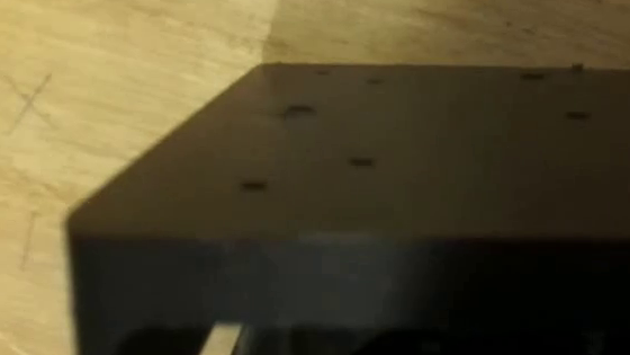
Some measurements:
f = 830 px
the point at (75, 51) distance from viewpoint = 22.0 cm
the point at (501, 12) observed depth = 20.6 cm
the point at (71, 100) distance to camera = 22.4 cm
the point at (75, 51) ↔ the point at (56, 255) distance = 5.7 cm
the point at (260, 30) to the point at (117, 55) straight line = 3.7 cm
